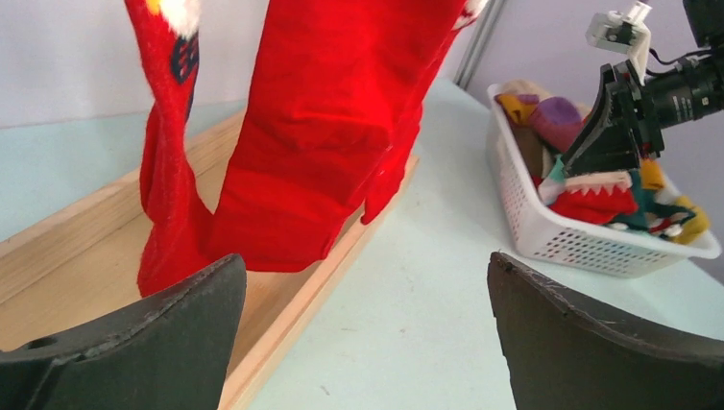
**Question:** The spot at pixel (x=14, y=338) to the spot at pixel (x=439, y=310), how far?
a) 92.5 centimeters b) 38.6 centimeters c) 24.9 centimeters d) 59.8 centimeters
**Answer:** b) 38.6 centimeters

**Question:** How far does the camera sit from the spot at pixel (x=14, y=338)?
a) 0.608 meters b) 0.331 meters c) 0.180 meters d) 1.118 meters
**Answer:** b) 0.331 meters

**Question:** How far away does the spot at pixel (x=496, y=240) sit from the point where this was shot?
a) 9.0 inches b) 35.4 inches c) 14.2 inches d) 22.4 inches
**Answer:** d) 22.4 inches

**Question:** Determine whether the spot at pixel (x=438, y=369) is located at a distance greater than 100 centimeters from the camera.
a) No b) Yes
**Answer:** a) No

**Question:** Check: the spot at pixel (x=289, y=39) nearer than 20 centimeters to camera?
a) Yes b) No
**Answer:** a) Yes

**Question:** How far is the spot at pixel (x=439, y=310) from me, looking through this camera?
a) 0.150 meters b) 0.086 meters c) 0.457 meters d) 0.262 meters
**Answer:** c) 0.457 meters

